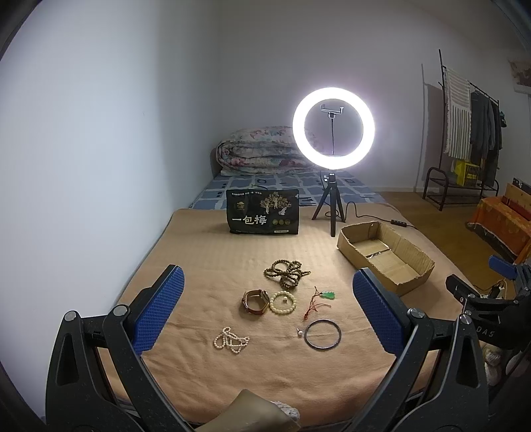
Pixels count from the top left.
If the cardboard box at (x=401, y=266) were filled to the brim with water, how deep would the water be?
approx. 2.2 inches
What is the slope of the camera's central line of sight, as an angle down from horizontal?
approx. 26°
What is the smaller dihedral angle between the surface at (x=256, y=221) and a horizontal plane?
approx. 76°
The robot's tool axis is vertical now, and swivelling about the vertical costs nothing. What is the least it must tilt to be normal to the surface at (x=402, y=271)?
approx. 3°
